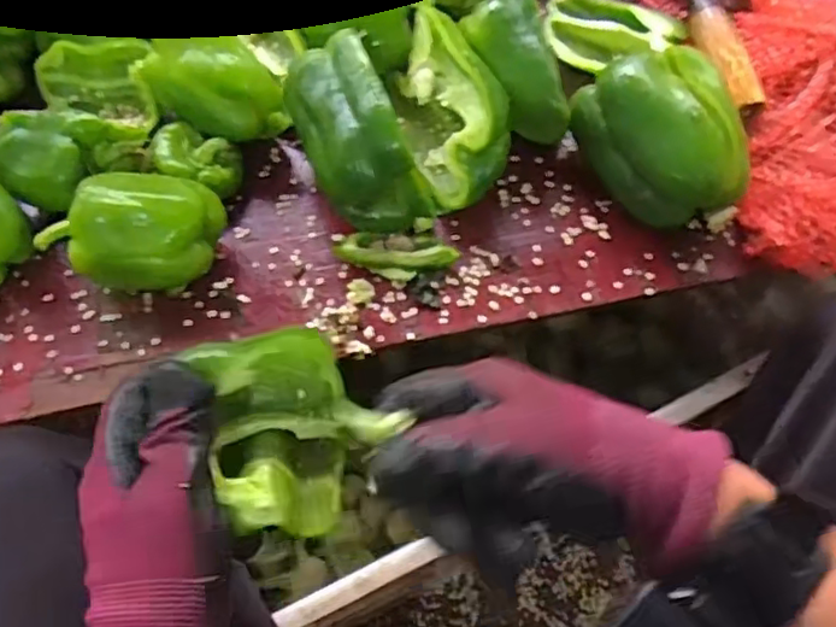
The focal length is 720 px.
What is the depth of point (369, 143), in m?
0.443
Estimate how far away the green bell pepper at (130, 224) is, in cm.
46.2
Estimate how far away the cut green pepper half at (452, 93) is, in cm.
48.7
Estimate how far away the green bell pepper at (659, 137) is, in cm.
47.1
